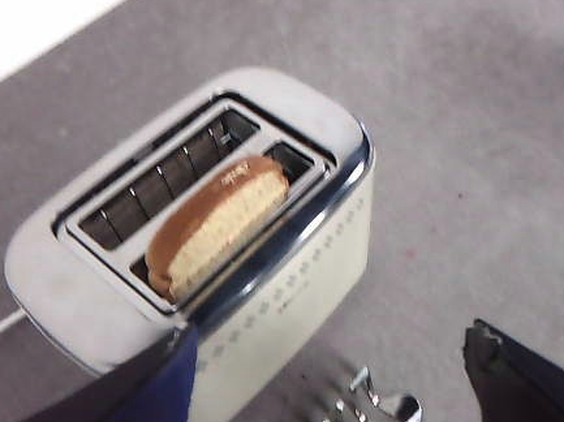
Quick check: fingertips to the bread, along the approach axis, how far? Tell me briefly. Answer: 22.1 cm more.
What is the remaining forward travel for the fingers to reach the toaster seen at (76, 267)? Tell me briefly. Answer: 22.7 cm ahead.
Which way must you shift to be aligned with the bread: left or right? Tell me briefly. Answer: My answer: left.
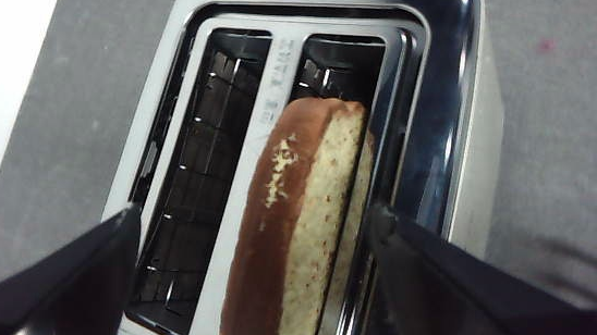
Quick check: fingertips to the bread seen at (300, 184), along the approach axis, how far? Tell me briefly. Answer: 1.9 cm more.
What is the remaining forward travel for the fingers to reach the toaster seen at (363, 12)? Tell me briefly. Answer: 9.8 cm ahead.
Which way must you shift to be aligned with the bread seen at (300, 184): left or right? Tell me briefly. Answer: My answer: right.
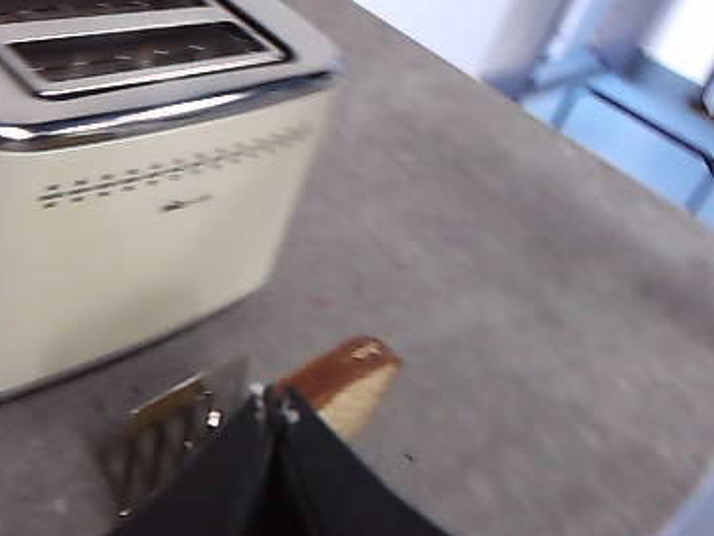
Quick check: fingertips to the toaster, along the approach axis, how far? Tell me briefly. Answer: 23.7 cm more.
Which way must you shift to be aligned with the toaster: left or right? Tell me briefly. Answer: My answer: left.
